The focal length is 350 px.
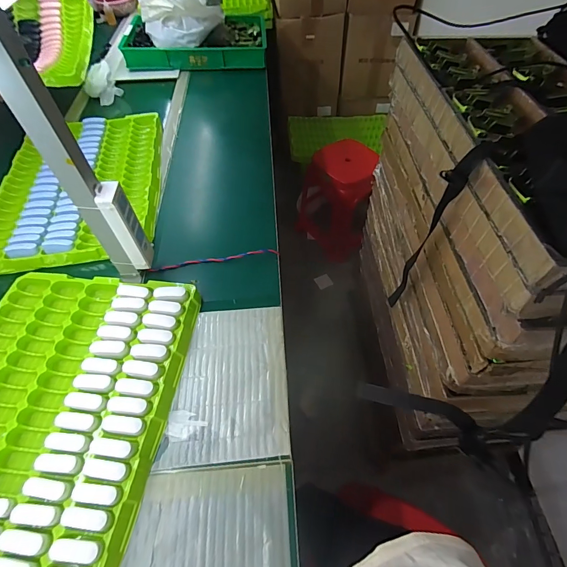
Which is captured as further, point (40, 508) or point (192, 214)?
point (192, 214)

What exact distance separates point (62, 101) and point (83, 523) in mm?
1234

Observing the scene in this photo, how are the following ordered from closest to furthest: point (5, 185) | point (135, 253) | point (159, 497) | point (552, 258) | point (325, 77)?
point (552, 258) < point (159, 497) < point (135, 253) < point (5, 185) < point (325, 77)

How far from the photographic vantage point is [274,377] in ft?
2.148

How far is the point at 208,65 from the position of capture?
1.372 meters

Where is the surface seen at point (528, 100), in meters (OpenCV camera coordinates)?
(0.429, -0.321, 0.583)

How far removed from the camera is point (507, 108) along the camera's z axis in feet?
2.025

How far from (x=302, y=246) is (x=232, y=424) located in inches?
56.18

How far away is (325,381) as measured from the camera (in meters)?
1.404

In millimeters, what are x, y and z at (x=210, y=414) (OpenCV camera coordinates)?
(-124, 224, 625)

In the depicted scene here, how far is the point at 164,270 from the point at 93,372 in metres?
0.259

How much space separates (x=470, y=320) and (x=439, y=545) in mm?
305

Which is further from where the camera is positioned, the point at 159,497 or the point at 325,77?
the point at 325,77

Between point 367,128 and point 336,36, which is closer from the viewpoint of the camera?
point 336,36

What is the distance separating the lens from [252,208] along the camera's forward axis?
5.413ft

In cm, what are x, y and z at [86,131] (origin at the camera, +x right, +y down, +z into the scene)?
(-60.5, -47.1, 109.6)

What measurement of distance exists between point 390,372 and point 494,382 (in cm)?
43.5

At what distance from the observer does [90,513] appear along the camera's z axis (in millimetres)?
529

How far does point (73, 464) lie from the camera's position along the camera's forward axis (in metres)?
0.569

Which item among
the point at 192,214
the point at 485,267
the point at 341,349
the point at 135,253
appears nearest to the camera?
the point at 485,267

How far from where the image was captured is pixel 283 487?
0.562 m

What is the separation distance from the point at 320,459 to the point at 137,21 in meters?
1.921

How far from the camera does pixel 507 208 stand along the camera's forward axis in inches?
17.60
